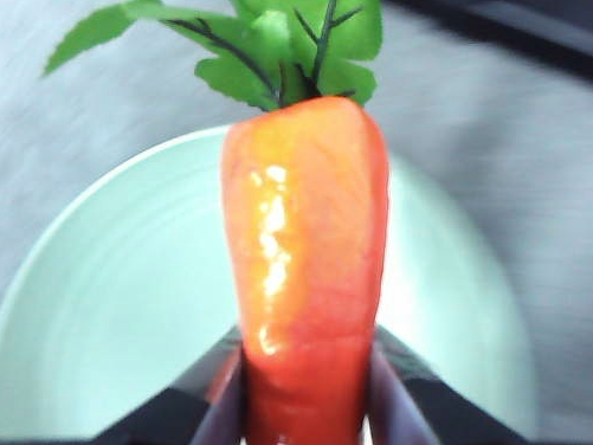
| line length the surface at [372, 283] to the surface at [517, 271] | 4 inches |
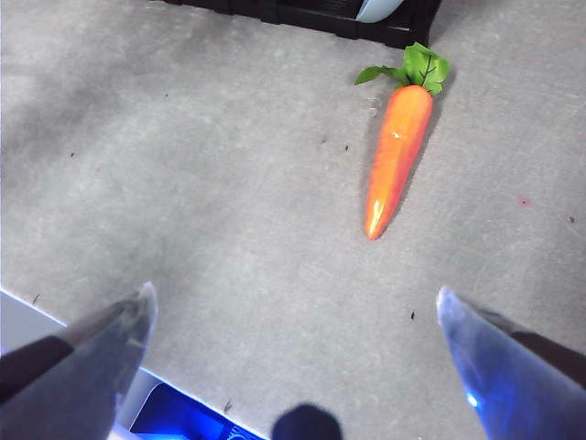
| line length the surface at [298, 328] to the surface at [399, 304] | 3 inches |
